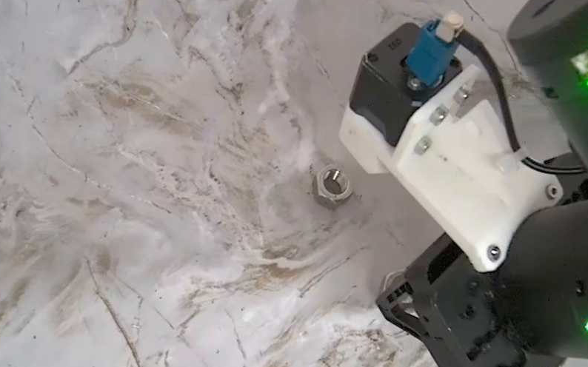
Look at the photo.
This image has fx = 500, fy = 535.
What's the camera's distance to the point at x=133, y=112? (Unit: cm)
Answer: 33.7 centimeters
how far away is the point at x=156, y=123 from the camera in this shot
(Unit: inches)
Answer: 13.3 inches
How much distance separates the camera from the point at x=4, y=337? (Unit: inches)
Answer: 10.4 inches
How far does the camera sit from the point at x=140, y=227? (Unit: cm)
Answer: 30.7 centimeters
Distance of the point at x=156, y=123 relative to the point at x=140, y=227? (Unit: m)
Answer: 0.068 meters
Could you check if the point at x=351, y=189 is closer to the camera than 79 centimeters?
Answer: Yes
